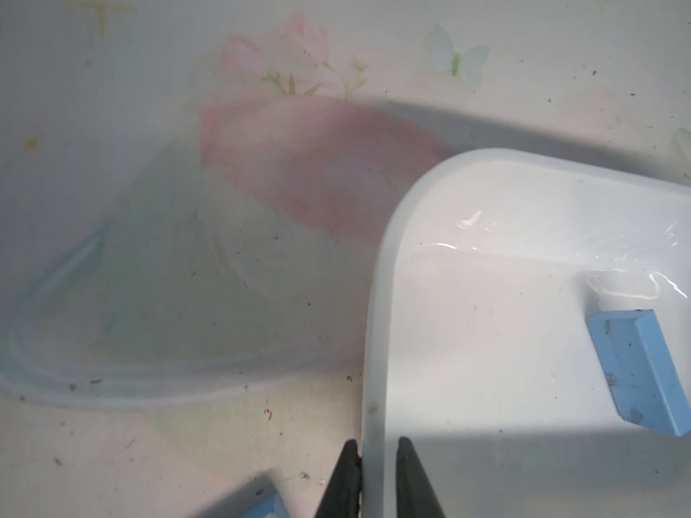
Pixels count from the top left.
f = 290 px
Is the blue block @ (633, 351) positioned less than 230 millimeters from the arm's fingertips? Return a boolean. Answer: true
